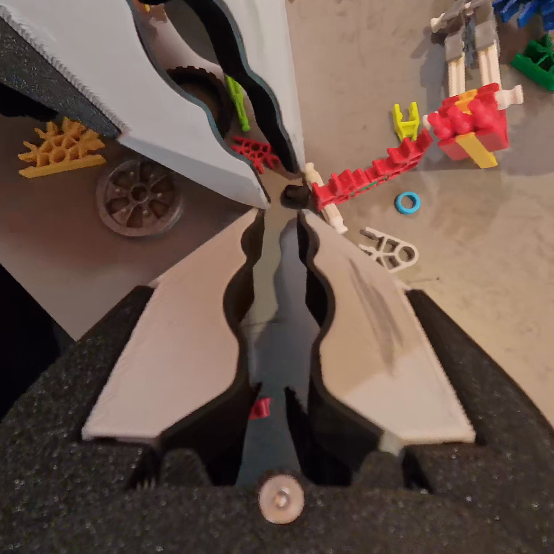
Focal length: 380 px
### Estimate the distance between the camera and pixel 464,391.
1) 120mm
2) 72mm
2

### Estimate the distance between the camera and pixel 121,85.
1) 99mm
2) 60mm
1

### Estimate the distance between the camera and pixel 43,1.
1) 45mm
2) 83mm
2

### Estimate the distance between the camera and pixel 275,9.
1) 309mm
2) 68mm
3) 187mm
4) 113mm
4

### Estimate the distance between the camera and pixel 189,90.
1) 101mm
2) 174mm
3) 34mm
4) 58mm
2

### Estimate the distance between the camera and pixel 61,96.
1) 166mm
2) 93mm
3) 52mm
4) 296mm
2

